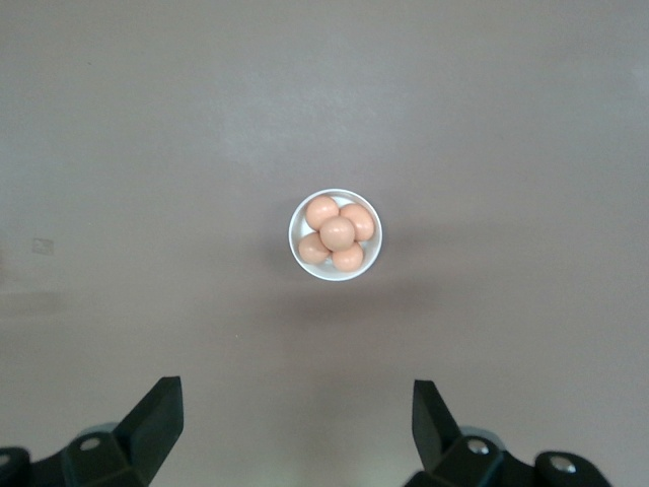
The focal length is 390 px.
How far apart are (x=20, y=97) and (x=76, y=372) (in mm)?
399

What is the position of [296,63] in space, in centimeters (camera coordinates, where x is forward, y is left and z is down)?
(51.1, 4.0, -23.7)

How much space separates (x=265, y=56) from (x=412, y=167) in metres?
0.243

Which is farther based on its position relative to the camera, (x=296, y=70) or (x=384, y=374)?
(x=384, y=374)

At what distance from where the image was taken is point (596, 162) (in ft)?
1.749

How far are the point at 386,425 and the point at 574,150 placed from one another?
48.4 centimetres

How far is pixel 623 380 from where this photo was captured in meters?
0.593

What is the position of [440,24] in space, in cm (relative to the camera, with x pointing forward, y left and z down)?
(50.1, -14.6, -28.4)

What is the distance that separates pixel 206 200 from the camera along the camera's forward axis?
0.544 metres

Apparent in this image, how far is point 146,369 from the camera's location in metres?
0.592

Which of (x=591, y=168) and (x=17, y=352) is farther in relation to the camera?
(x=17, y=352)

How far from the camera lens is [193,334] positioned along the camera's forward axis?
1.906 ft

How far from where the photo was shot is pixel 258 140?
1.735 ft

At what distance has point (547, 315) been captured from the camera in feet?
1.883

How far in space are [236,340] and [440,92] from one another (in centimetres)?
45.1

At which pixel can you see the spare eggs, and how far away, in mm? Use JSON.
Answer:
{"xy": [337, 231], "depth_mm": 501}

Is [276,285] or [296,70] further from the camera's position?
[276,285]

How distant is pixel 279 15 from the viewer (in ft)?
1.640
